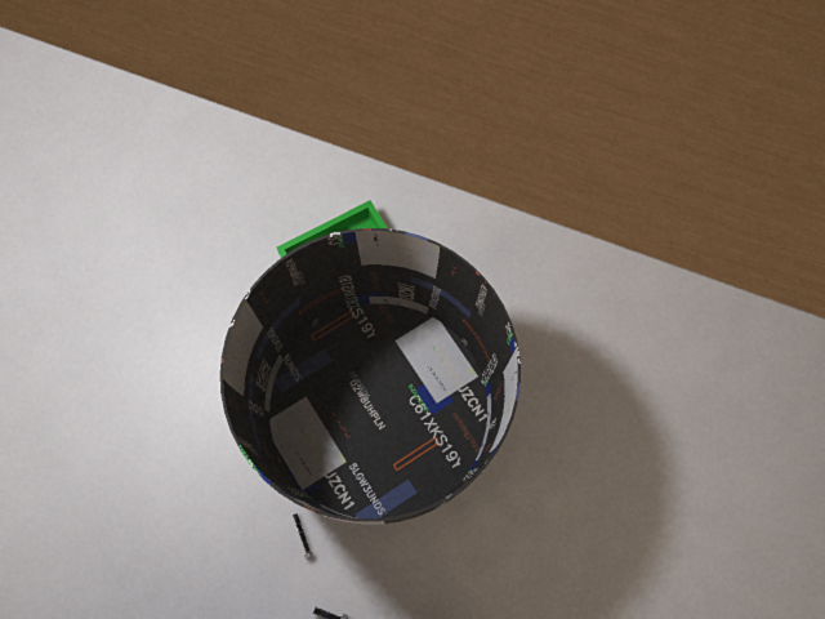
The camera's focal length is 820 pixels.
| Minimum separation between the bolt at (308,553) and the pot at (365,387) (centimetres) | 1.2 centimetres |
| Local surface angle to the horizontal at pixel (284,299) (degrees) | 88° |
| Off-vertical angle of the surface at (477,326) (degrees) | 3° |
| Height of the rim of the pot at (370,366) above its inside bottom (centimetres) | 11.9 centimetres |
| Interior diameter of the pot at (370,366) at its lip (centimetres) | 16.0 centimetres |
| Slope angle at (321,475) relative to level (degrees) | 0° |
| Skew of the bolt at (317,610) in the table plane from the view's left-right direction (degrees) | 20° |
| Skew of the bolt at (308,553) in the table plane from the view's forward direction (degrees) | 22° |
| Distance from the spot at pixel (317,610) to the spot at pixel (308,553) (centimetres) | 3.5 centimetres |
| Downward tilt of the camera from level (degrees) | 73° |
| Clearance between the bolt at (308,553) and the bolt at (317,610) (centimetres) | 2.9 centimetres |
